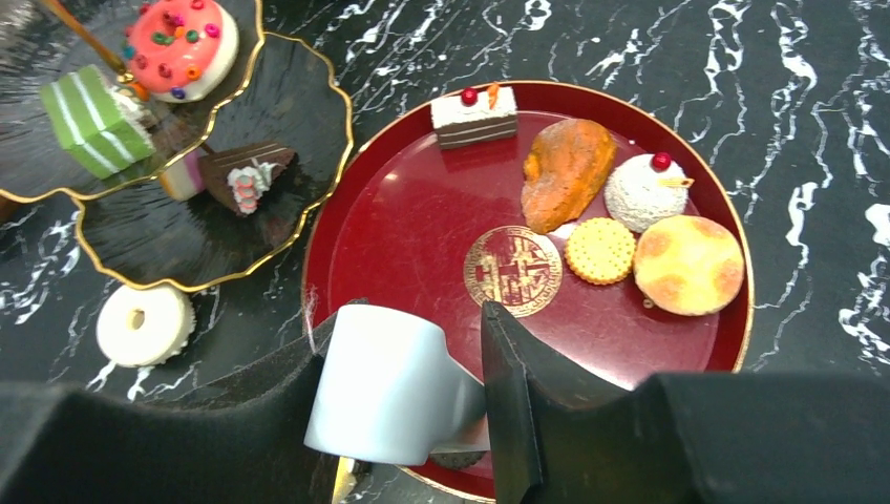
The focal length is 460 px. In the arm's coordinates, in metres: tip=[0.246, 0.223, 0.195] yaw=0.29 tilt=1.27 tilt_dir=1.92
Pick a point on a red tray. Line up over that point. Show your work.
Red tray: at (400, 254)
Where the gripper would land: (481, 380)
Error right in the picture ≈ -0.059 m
Error up in the picture ≈ 0.097 m
Picture right, in the arm's axes = (cos(yaw), sin(yaw)) = (cos(0.29), sin(0.29)) = (0.958, 0.286)
Picture up, in the arm's axes = (-sin(yaw), cos(yaw)) = (-0.286, 0.958)
Move = error right · picture right + error up · picture up = -0.059 · (0.958, 0.286) + 0.097 · (-0.286, 0.958) = (-0.084, 0.076) m
Goal = tip + move = (0.246, 0.223) + (-0.084, 0.076) = (0.162, 0.299) m
Length of the move = √((-0.084)² + 0.076²) = 0.113 m
Lined up before the move (within 0.02 m)? 0.113 ≥ 0.02, so no
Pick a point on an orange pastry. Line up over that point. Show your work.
Orange pastry: at (687, 257)
Where the gripper would land: (481, 380)
Error right in the picture ≈ 0.135 m
Error up in the picture ≈ 0.065 m
Picture right, in the arm's axes = (cos(yaw), sin(yaw)) = (cos(0.29), sin(0.29)) = (0.958, 0.286)
Picture up, in the arm's axes = (-sin(yaw), cos(yaw)) = (-0.286, 0.958)
Move = error right · picture right + error up · picture up = 0.135 · (0.958, 0.286) + 0.065 · (-0.286, 0.958) = (0.111, 0.101) m
Goal = tip + move = (0.246, 0.223) + (0.111, 0.101) = (0.357, 0.324) m
Length of the move = √(0.111² + 0.101²) = 0.150 m
Lined up before the move (within 0.02 m)? 0.150 ≥ 0.02, so no
